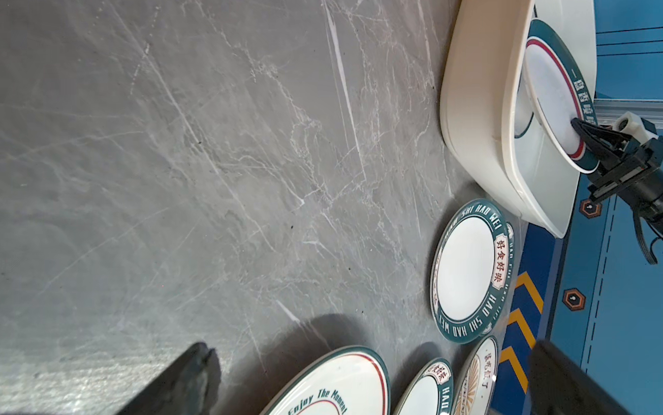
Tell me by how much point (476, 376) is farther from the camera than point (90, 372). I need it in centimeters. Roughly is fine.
44 centimeters.
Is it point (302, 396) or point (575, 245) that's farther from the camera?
Point (575, 245).
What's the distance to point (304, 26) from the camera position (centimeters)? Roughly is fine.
22 centimeters.
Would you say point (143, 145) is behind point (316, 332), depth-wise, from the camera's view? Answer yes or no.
No.
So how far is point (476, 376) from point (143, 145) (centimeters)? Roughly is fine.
65 centimeters.
